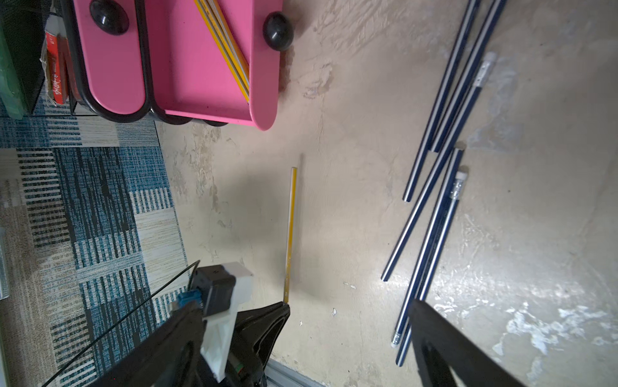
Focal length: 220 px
Prompt: For this photo, is point <560, 205> or point <476, 242> closer to the camera?
Response: Point <560, 205>

Prompt: Could you estimate how far point <501, 105> is from the camera?
Response: 15cm

Prompt: Tell me the depth offset from point <163, 33> to point <142, 270>.
Response: 40cm

Prompt: From this vantage point, how far off is point <68, 173>?
Response: 62cm

Prompt: Checking: how far is point <163, 129> from my camera right now?
Response: 67cm

